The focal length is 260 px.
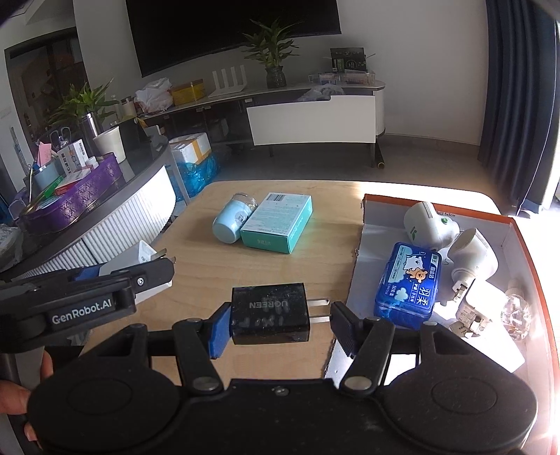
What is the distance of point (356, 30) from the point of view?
3.319 ft

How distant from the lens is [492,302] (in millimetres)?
170

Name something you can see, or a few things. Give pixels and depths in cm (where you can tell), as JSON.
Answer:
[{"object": "teal box", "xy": [276, 224], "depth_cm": 33.3}, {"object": "black charger", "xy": [269, 313], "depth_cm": 12.3}, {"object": "orange-rimmed tray", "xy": [513, 252]}, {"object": "pale blue cup", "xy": [230, 222], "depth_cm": 34.0}]

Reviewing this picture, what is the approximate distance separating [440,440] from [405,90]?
5.305 ft

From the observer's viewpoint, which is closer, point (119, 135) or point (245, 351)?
point (245, 351)

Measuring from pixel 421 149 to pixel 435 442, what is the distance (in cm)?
168.1

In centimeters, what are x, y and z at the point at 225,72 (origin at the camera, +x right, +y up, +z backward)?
(-34.3, 105.4, -131.8)

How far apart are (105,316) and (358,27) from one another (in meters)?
1.58

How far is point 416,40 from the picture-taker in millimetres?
938

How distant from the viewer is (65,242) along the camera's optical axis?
39.7cm

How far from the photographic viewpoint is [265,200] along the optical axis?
38.3cm

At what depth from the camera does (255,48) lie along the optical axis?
105.1 centimetres

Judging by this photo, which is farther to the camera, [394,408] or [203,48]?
[203,48]

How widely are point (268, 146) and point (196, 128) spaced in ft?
1.61

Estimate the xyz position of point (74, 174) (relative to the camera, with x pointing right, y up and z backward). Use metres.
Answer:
(-0.492, 0.169, -0.460)

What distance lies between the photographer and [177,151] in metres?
1.15

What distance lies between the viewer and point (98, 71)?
1363mm

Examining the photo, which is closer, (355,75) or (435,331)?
(435,331)
